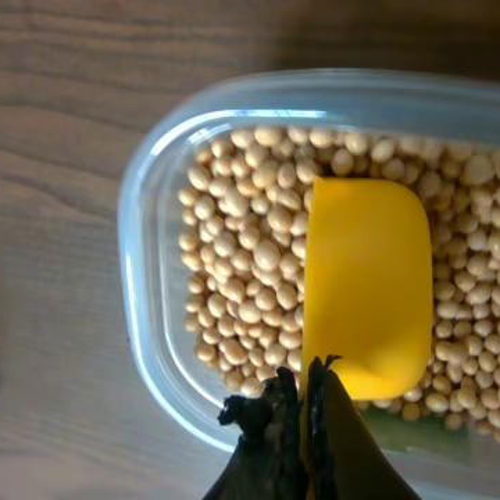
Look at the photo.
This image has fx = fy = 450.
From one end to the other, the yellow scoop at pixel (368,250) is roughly 0.06 meters.
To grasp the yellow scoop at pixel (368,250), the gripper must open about 0.03 meters.
